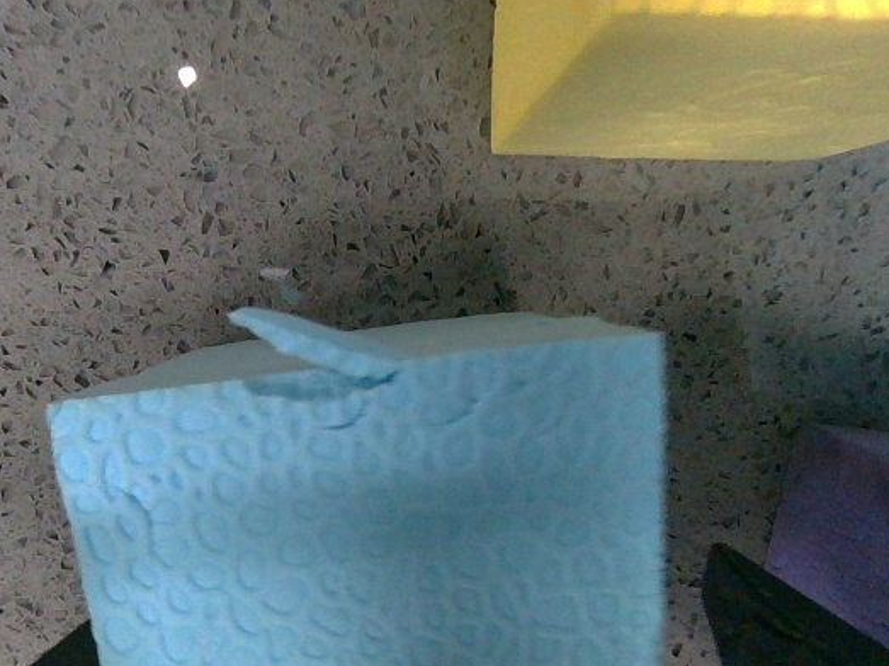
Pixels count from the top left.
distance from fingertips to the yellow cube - 6.9 cm
